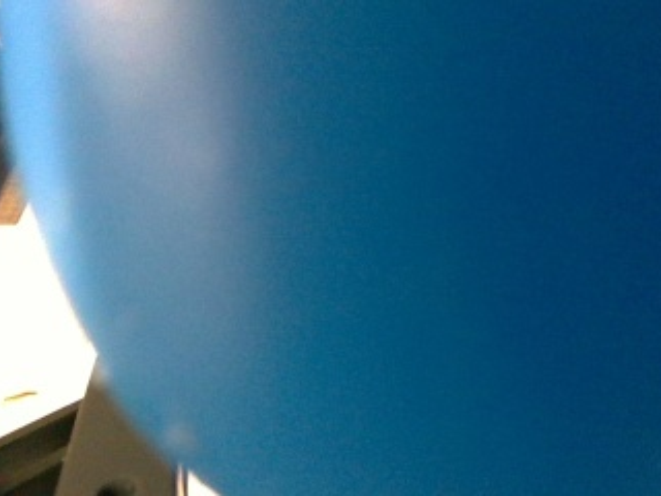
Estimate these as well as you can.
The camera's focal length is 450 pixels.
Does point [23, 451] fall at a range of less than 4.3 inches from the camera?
yes
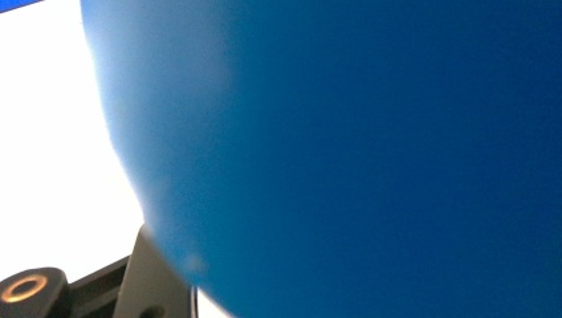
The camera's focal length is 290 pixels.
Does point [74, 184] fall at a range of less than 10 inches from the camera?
yes
